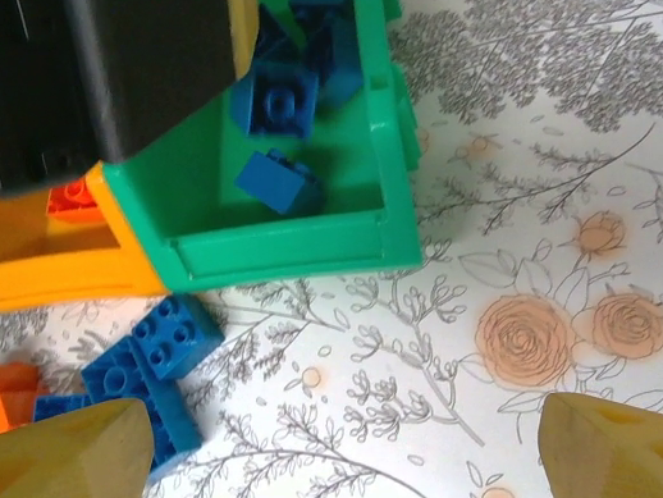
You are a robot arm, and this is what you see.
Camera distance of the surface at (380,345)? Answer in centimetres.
23.1 cm from the camera.
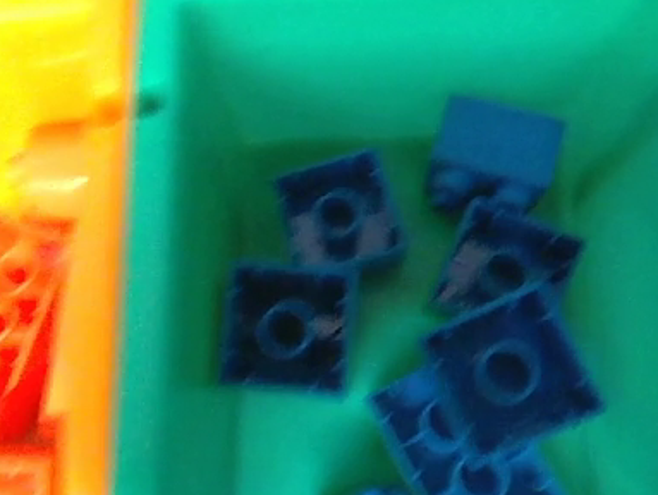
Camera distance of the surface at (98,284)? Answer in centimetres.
13.5 cm from the camera.
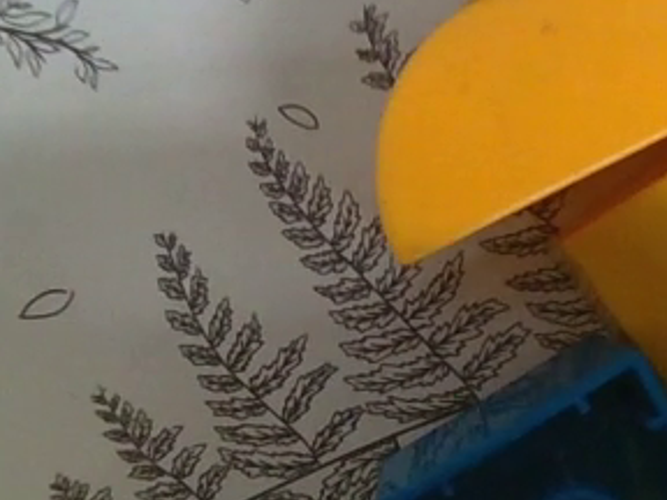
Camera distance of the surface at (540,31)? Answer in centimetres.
8.1 cm from the camera.
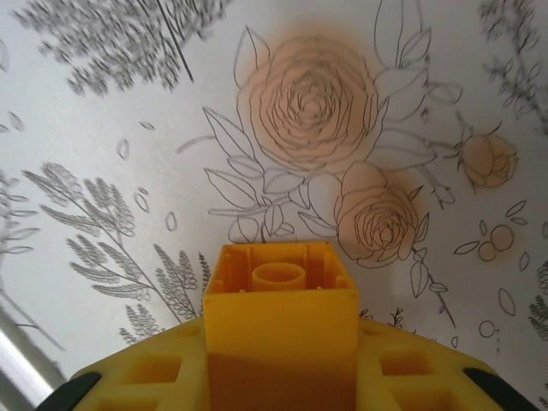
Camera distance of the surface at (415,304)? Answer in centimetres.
11.0 cm from the camera.
